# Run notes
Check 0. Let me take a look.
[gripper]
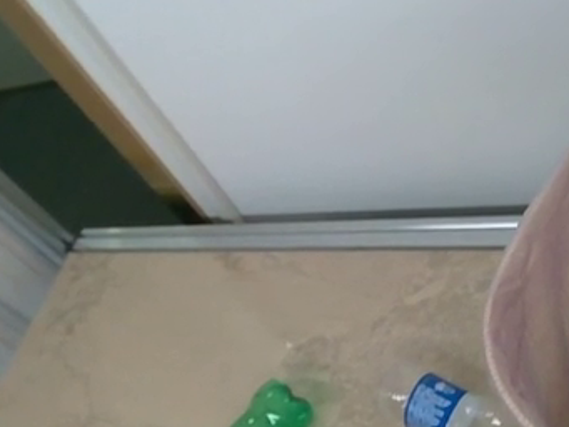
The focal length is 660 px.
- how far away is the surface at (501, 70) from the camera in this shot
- 63.0cm
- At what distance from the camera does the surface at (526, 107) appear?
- 65.6cm
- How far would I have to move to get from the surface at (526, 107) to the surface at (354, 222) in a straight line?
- 24.1cm
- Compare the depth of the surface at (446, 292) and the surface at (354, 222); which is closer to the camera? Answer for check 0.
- the surface at (446, 292)
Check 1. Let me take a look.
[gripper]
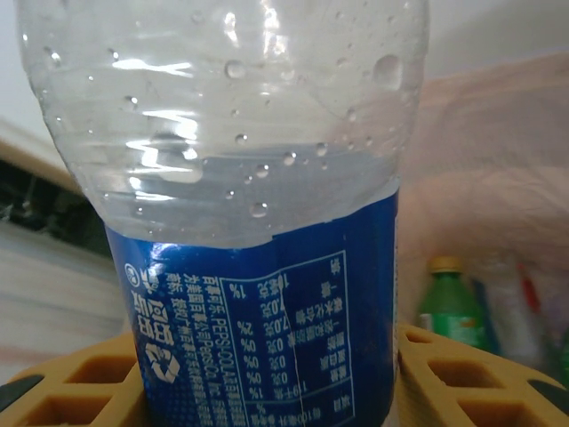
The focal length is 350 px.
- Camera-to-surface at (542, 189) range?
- 27.6cm
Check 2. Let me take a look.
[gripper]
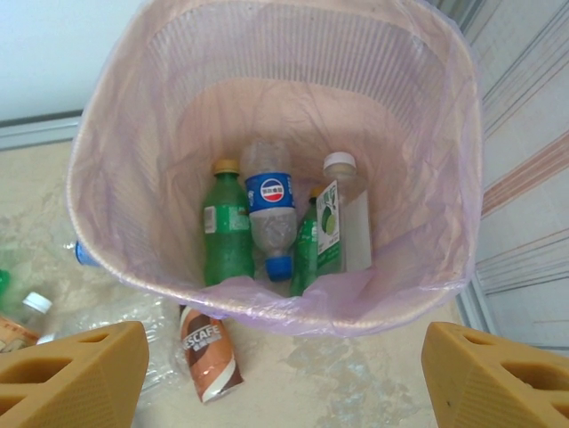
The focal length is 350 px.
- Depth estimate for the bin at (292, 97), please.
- 37.2cm
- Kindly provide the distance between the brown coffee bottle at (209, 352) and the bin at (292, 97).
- 29.8cm
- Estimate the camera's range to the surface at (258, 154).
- 41.6cm
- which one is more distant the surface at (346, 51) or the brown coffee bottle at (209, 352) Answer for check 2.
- the brown coffee bottle at (209, 352)
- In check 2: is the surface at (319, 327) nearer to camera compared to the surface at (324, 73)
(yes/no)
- yes
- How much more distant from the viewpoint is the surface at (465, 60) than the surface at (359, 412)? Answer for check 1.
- 37.0cm
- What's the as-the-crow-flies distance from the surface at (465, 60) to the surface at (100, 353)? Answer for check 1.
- 49.6cm
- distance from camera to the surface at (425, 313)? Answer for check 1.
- 36.8cm
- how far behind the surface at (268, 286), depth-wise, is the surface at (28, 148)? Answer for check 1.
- 60.1cm
